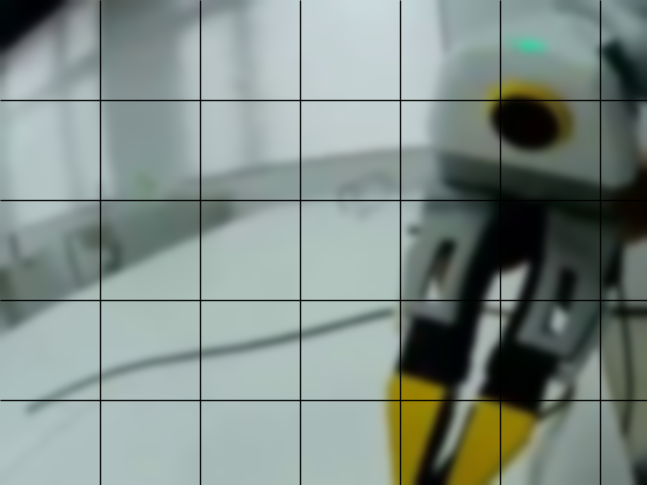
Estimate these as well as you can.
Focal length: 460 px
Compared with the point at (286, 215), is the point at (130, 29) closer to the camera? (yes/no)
no
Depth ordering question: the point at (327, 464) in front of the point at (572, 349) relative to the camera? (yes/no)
no
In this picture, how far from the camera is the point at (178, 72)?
9.5 feet
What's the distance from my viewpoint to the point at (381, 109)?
8.1 feet
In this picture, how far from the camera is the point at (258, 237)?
4.6 feet
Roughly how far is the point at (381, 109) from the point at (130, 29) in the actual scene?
6.7 feet
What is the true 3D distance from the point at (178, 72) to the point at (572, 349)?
10.5 feet
